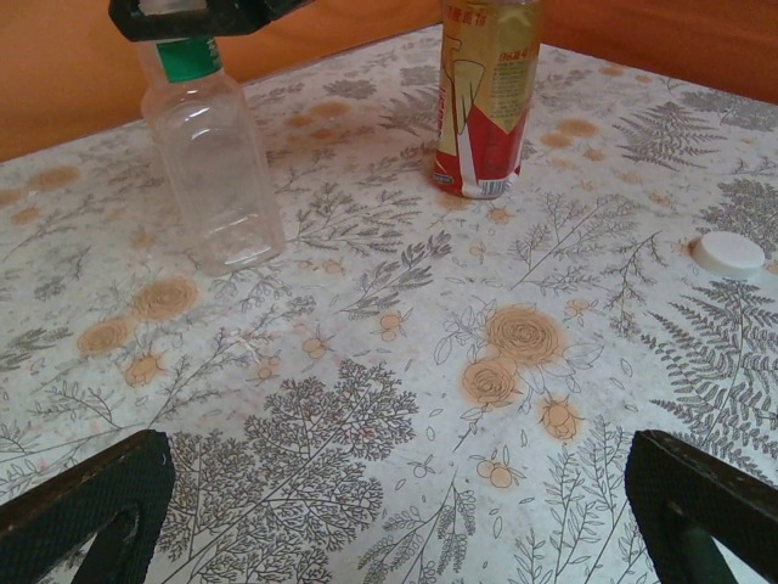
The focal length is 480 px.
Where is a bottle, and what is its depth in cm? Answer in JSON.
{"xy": [192, 106], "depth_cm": 23.8}
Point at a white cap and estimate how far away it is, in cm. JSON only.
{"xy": [725, 254], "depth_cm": 31.0}
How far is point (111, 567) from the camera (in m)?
0.079
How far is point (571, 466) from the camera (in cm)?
21.7
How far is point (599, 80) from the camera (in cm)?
55.6
